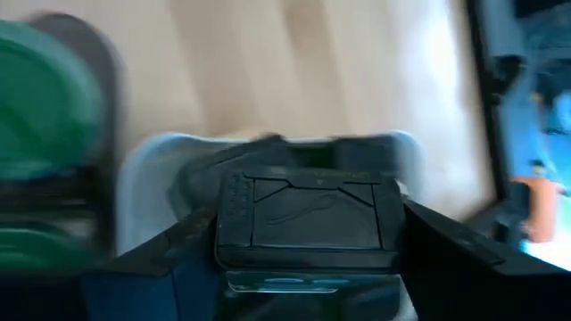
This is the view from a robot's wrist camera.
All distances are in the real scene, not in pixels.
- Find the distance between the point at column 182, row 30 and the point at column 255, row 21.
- It's about 6.1cm.
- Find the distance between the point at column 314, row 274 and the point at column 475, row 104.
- It's about 43.2cm.
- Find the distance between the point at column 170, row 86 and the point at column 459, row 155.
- It's about 36.4cm.
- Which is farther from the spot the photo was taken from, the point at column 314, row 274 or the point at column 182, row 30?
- The point at column 182, row 30 is more distant.
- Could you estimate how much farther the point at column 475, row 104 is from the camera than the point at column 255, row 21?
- By about 16.9cm.
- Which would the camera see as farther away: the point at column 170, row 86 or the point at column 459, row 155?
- The point at column 459, row 155 is further.
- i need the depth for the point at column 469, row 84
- That's 40.0cm.
